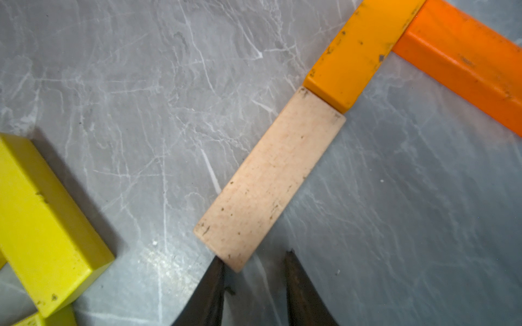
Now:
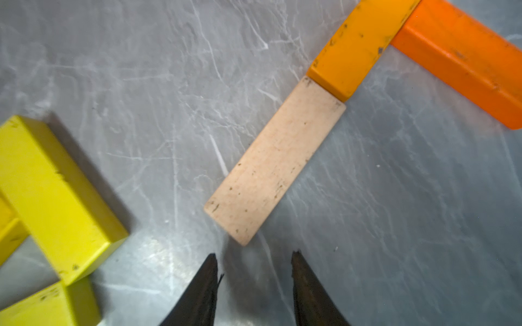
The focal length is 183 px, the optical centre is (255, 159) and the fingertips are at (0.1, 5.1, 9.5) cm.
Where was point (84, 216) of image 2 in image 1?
[64, 241]
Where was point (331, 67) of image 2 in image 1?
[329, 77]
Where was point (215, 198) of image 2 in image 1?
[206, 220]
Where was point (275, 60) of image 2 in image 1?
[270, 70]
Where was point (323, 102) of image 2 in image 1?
[321, 114]
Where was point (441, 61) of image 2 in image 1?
[447, 68]
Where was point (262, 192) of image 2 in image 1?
[256, 212]
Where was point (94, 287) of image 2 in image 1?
[77, 316]
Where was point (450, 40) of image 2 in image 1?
[456, 45]
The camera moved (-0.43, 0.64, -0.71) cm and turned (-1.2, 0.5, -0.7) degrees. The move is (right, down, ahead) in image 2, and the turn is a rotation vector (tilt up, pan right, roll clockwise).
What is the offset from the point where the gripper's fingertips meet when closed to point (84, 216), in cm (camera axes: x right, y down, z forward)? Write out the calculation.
Same point in image 1: (64, 241)
Lens distortion: small
Corrected for the turn = (64, 241) rotated by (1.2, -0.5, 0.7) degrees = (61, 235)
Parallax in x = 61 - 84 = -23 px
Pixels from centre = 61 - 255 = -194 px
Depth = (focal length × move right - pixels from centre × move ahead) / parallax = (183 × (-0.43) - (-194) × (-0.71)) / (-23) = (-78.69 - 137.74) / (-23) = -216.43 / (-23) = 9.4 cm
Right of the camera = (x - centre x) × depth / focal length = (84 - 255) × 9.4 / 183 = -8.8 cm
Down from the camera = (y - centre y) × depth / focal length = (216 - 159) × 9.4 / 183 = 2.9 cm
Offset = (right, down, depth) - fingertips = (-8.8, 2.9, 9.4) - (0.1, 5.1, 9.5) = (-8.9, -2.2, -0.1) cm
Between the fingers? no
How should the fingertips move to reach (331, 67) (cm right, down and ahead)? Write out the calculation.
Same point in image 1: (329, 77)
Lens distortion: small
Corrected for the turn = (329, 77) rotated by (1.2, -0.5, 0.7) degrees = (329, 74)
Parallax in y = 74 - 67 = 7 px, too small to triangulate
Estimated depth ≈ 10.6 cm
Right of the camera ≈ 4.4 cm
Down from the camera ≈ -5.0 cm
Offset = (right, down, depth) - fingertips = (4.4, -5.0, 10.6) - (0.1, 5.1, 9.5) = (4.3, -10.1, 1.1) cm
Between the fingers? no
